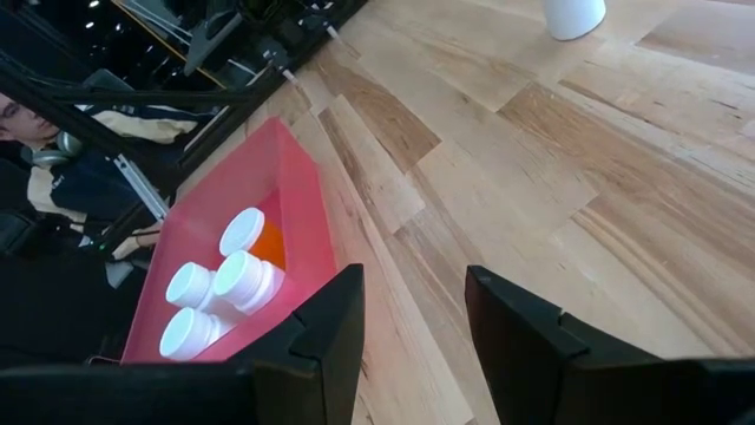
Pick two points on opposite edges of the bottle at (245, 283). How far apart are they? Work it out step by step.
Physical size ≈ 3.6 cm
Edge pixels: (233, 303), (261, 260)
Apparent size = √((261 - 233)² + (303 - 260)²) = 51 px
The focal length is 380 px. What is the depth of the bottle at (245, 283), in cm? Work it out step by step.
Depth = focal length × physical size / apparent size = 380 × 3.6 / 51 = 26.8 cm
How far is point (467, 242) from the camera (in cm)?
25.5
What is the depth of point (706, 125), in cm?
20.3
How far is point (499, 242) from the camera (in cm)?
24.1
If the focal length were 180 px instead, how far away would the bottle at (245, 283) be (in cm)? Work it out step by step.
Depth = focal length × physical size / apparent size = 180 × 3.6 / 51 = 12.7 cm
